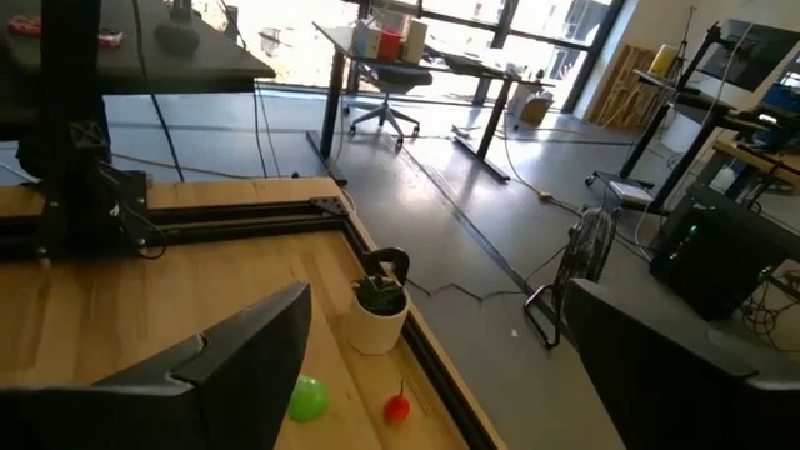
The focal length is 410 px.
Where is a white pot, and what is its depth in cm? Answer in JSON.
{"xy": [370, 330], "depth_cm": 51.1}
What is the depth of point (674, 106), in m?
2.997
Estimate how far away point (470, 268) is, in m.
2.214
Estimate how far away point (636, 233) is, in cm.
306.8
